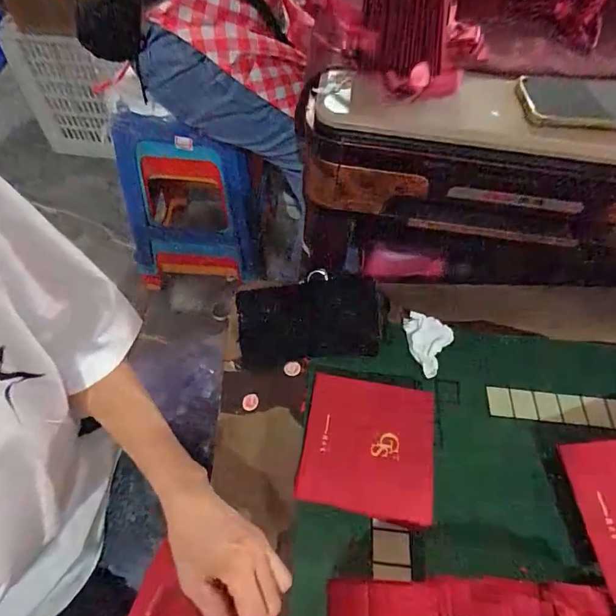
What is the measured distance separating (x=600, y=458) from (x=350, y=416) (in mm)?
259

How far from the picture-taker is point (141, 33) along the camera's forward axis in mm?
641

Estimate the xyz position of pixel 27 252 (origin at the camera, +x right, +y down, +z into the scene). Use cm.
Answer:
(-22.2, -4.4, 31.8)

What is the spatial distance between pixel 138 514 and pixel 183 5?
698 millimetres

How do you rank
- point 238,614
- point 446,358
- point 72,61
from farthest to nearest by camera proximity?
1. point 72,61
2. point 446,358
3. point 238,614

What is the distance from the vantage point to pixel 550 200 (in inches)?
17.75

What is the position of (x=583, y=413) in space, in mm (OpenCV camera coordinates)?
(350, 133, 533)

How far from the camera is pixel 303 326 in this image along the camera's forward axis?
582 mm

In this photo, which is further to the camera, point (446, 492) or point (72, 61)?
point (72, 61)

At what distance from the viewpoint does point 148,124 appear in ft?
2.60

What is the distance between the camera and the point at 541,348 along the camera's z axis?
22.61 inches

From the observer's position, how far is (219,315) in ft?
3.79

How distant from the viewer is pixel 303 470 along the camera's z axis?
453mm

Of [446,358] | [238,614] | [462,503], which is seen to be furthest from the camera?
[446,358]

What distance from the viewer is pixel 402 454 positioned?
45.2cm

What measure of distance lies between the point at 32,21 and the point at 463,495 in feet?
5.17

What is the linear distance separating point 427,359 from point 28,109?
1.60 metres

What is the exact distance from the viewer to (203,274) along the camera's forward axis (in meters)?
1.14

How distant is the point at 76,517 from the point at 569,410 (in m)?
0.60

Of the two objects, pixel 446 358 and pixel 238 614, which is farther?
pixel 446 358

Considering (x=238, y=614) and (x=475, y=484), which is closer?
(x=238, y=614)

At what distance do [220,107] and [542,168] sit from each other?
1.719 feet

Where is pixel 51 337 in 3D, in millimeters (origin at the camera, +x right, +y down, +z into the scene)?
(-229, 27, 361)
